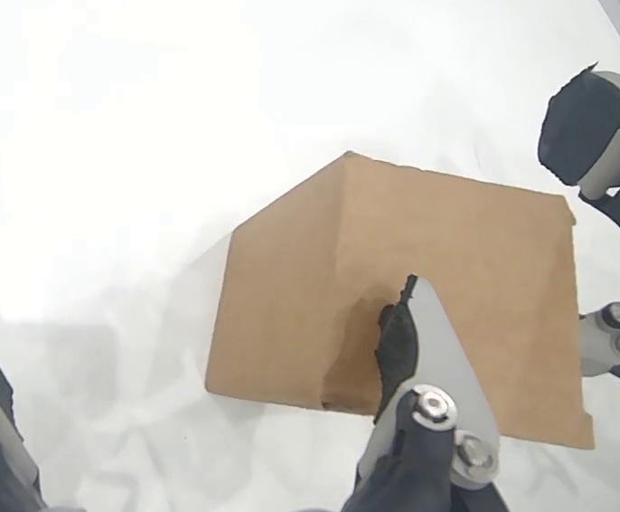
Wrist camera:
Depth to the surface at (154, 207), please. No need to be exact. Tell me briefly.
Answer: 19 cm, roughly.
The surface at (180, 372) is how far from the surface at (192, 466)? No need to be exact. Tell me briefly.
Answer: Just about 4 cm.
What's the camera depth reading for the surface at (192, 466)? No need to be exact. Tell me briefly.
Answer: It's roughly 18 cm from the lens.
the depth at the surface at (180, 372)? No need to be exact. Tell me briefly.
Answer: 18 cm, roughly.
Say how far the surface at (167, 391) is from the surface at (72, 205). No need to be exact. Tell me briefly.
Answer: About 9 cm.
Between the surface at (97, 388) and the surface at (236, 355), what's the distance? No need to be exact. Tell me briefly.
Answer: Best guess: 6 cm.
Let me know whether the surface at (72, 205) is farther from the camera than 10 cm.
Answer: Yes.
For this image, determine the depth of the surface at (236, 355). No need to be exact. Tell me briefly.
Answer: Looks like 17 cm.
